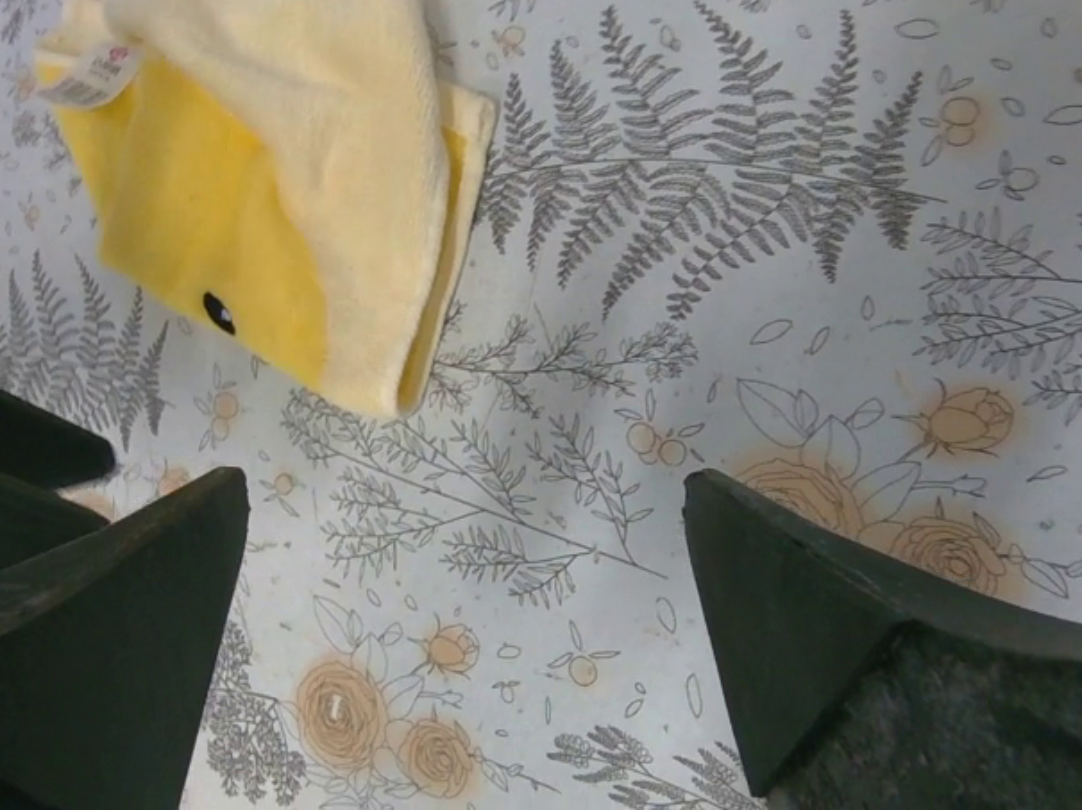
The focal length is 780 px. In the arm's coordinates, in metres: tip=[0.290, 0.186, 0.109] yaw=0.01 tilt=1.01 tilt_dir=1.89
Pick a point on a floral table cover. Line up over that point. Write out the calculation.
Floral table cover: pixel (843, 278)
Where the gripper would land: (614, 462)
Gap right in the image ≈ 0.068 m
Gap up in the image ≈ 0.053 m
Image right, in the arm's axes = (cos(yaw), sin(yaw)) = (cos(0.01), sin(0.01)) = (1.000, 0.010)
Image up, in the arm's axes = (-sin(yaw), cos(yaw)) = (-0.010, 1.000)
Move = gap right × image right + gap up × image up = 0.068 × (1.000, 0.010) + 0.053 × (-0.010, 1.000) = (0.067, 0.054) m
Target = tip + move = (0.290, 0.186) + (0.067, 0.054) = (0.357, 0.240) m
Length of the move = √(0.067² + 0.054²) = 0.086 m
Lined up already (within 0.02 m)? 0.086 ≥ 0.02, so no
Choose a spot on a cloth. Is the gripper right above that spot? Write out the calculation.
Cloth: pixel (279, 158)
Where the gripper would land: (614, 462)
Gap right in the image ≈ -0.118 m
Gap up in the image ≈ 0.111 m
Image right, in the arm's axes = (cos(yaw), sin(yaw)) = (cos(0.01), sin(0.01)) = (1.000, 0.010)
Image up, in the arm's axes = (-sin(yaw), cos(yaw)) = (-0.010, 1.000)
Move = gap right × image right + gap up × image up = -0.118 × (1.000, 0.010) + 0.111 × (-0.010, 1.000) = (-0.119, 0.110) m
Target = tip + move = (0.290, 0.186) + (-0.119, 0.110) = (0.171, 0.296) m
Length of the move = √((-0.119)² + 0.110²) = 0.162 m
Lined up (within 0.02 m)? 0.162 ≥ 0.02, so no
